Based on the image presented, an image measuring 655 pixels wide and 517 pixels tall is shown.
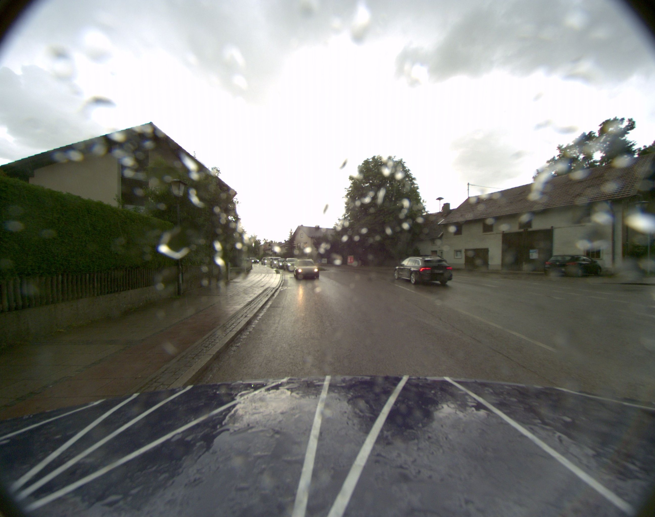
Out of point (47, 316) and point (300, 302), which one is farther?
point (300, 302)

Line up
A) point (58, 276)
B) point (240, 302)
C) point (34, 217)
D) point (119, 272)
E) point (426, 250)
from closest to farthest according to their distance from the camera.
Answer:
point (34, 217) → point (58, 276) → point (119, 272) → point (240, 302) → point (426, 250)

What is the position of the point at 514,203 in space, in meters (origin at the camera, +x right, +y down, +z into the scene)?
(18.00, -5.55, 22.32)

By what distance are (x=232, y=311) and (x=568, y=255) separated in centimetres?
2446

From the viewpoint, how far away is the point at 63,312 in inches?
176

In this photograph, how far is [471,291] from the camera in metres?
10.3

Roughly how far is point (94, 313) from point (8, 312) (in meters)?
1.42

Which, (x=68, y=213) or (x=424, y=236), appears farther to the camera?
(x=424, y=236)

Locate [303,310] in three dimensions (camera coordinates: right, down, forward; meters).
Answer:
(-0.81, 1.58, 7.41)

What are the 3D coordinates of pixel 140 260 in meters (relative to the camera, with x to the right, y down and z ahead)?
(-5.26, -0.02, 6.41)

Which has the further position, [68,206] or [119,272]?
[119,272]

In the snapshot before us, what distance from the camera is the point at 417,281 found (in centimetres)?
1160

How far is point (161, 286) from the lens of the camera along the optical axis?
755 centimetres

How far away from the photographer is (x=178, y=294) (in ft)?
26.6

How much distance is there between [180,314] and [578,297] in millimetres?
13524

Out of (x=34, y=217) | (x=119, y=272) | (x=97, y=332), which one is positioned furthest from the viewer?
(x=119, y=272)

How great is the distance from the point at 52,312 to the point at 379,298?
8.72 metres

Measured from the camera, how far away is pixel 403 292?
1052cm

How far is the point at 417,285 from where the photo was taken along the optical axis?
1257 cm

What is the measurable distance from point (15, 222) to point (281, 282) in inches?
484

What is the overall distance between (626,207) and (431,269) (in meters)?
17.9

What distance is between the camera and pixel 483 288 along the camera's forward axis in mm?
10840

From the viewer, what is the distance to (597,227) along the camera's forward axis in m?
16.7
